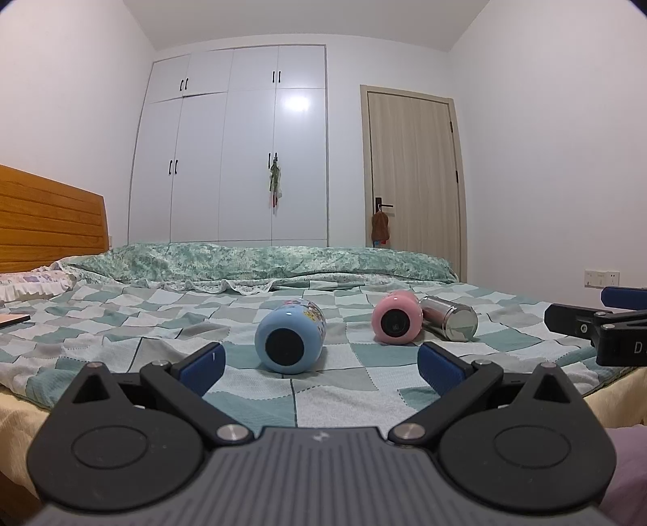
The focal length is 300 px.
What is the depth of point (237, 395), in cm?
27.3
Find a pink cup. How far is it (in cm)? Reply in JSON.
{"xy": [396, 320], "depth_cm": 45.7}
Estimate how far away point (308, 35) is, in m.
2.290
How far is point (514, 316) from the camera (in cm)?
52.5
